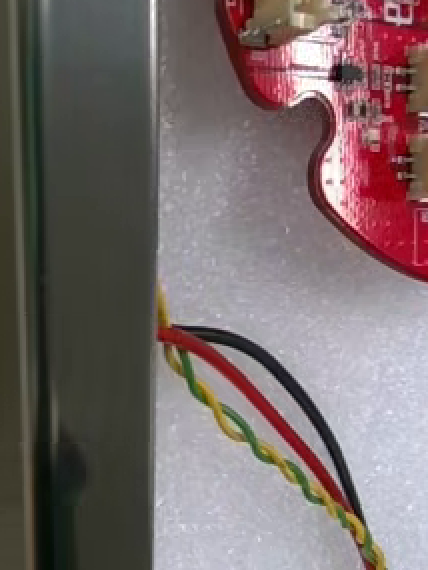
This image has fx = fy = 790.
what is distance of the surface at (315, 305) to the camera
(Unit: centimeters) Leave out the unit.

15.0

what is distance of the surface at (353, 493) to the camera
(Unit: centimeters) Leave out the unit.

16.5

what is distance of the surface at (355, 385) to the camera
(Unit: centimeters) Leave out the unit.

16.0

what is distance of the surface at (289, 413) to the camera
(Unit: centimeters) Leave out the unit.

15.2

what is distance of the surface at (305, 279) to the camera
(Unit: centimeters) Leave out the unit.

14.7

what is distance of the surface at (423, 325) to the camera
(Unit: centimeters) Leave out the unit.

16.6

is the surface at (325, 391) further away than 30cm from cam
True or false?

false

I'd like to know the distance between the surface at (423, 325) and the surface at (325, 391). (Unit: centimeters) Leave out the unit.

2.6

